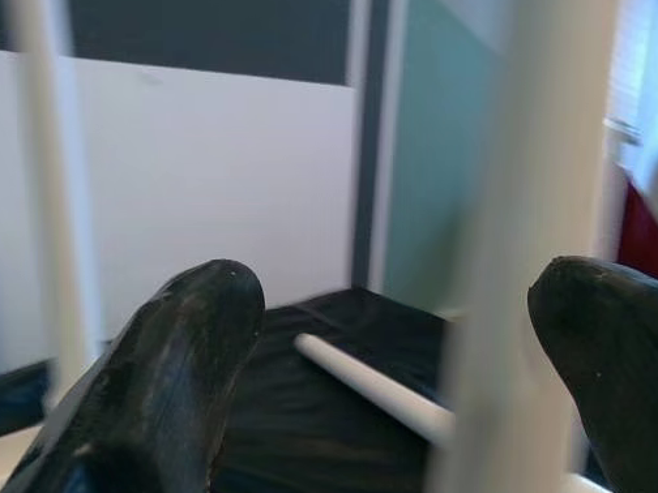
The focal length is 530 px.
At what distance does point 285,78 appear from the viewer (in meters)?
0.84

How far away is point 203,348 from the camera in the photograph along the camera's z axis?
7.3cm

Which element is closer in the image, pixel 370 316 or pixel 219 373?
pixel 219 373

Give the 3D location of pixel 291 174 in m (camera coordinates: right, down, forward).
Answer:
(-0.061, -0.121, 0.888)

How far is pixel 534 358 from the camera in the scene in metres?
0.10

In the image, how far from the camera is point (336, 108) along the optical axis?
36.81 inches

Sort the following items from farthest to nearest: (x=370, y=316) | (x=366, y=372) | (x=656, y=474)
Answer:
(x=370, y=316), (x=366, y=372), (x=656, y=474)

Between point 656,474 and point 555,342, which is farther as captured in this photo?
point 555,342

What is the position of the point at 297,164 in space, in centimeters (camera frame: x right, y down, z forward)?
(-5.3, -13.7, 89.3)

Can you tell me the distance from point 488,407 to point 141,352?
68 millimetres

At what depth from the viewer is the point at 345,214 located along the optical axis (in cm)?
100.2

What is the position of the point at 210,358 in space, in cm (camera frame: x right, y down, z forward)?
(-1.7, 1.6, 7.5)

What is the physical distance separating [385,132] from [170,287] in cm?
99.8

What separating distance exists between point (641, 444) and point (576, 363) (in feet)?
0.06

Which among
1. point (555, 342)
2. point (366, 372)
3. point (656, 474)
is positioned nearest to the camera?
point (656, 474)

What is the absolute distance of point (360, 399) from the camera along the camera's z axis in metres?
0.58

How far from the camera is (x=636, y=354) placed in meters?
0.07

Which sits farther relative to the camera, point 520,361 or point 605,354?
point 520,361

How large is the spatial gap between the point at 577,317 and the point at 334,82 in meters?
0.89

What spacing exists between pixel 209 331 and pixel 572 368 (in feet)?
0.19

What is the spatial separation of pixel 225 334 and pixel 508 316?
0.06 meters

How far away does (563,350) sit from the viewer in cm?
8.7

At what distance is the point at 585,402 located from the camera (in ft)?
0.26
